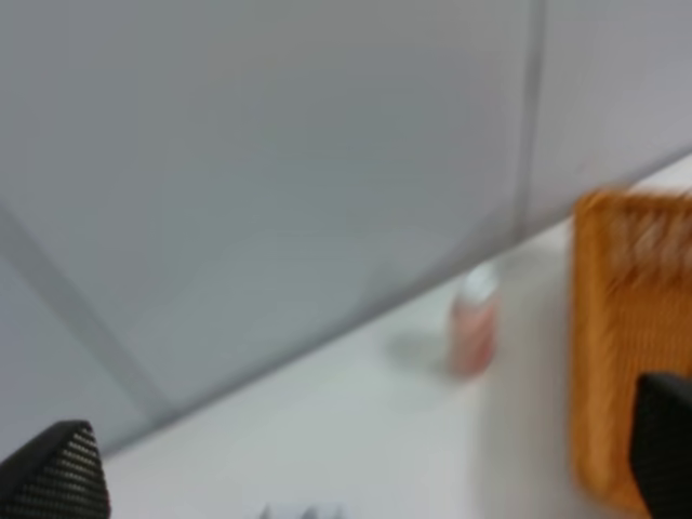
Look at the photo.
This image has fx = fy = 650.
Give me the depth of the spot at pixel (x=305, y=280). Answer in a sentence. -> The camera is 57.4 cm from the spot at pixel (x=305, y=280).
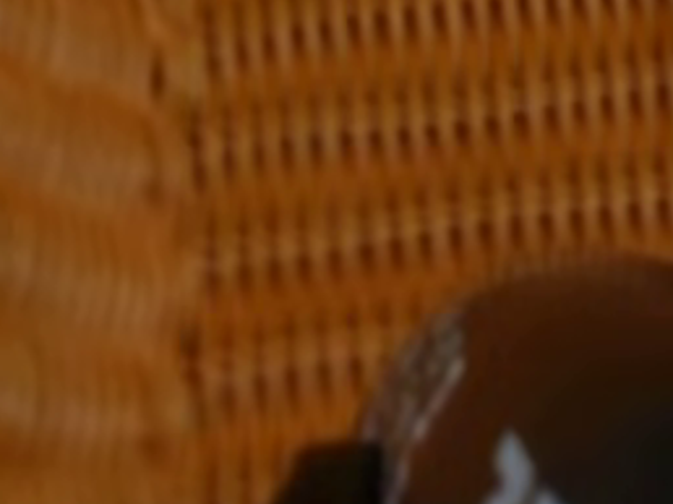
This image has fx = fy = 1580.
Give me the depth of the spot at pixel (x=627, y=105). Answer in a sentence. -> The camera is 28.3 cm from the spot at pixel (x=627, y=105).
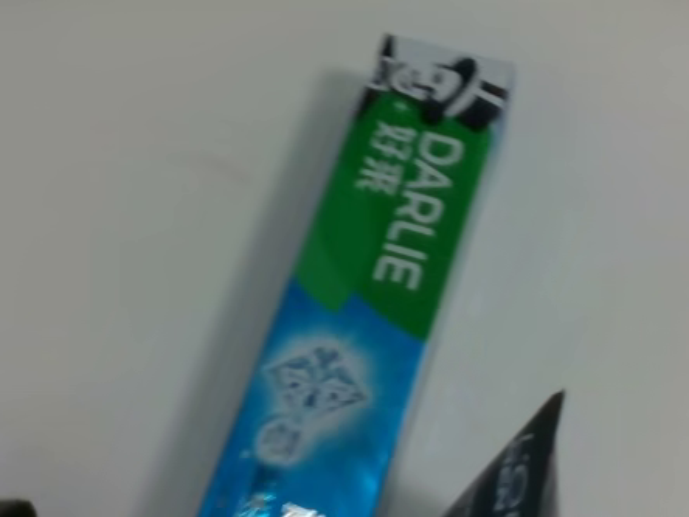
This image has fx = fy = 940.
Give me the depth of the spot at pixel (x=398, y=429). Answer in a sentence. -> The camera is 31.4 cm from the spot at pixel (x=398, y=429).
